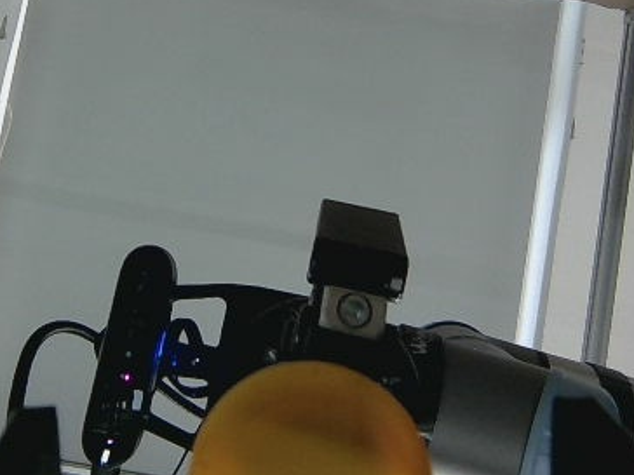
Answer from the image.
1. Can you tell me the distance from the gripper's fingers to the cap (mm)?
24 mm.
